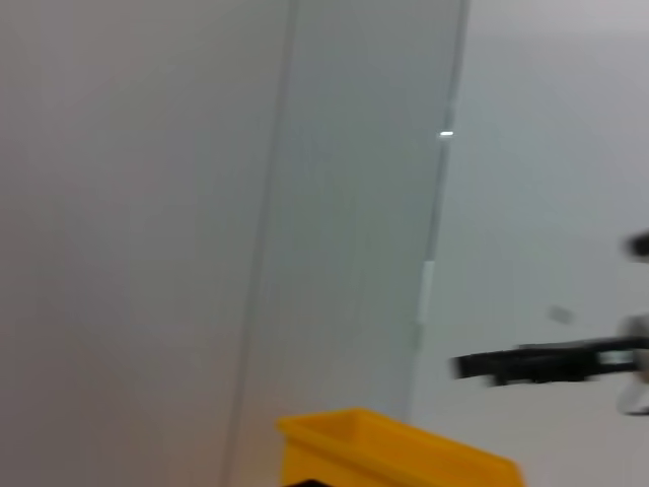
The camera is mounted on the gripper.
Which is closer: point (101, 317), the yellow trash can at (397, 453)?
point (101, 317)
Of point (109, 348) and point (523, 225), which has the smaller depth?
point (109, 348)
Which has more distance from the camera: point (238, 175) or point (406, 245)?
point (406, 245)
Give me the range from the camera to point (147, 357). (Unit: centimetres) Leave out the unit.
54.5
Could you estimate how far point (403, 233) is from the camera? (Unit: centimetres) Leave out the unit.
89.1
Estimate the true distance between point (406, 245) and the yellow trash can at (397, 453). (Unit: centimetres) Leave out the unit.
34.1
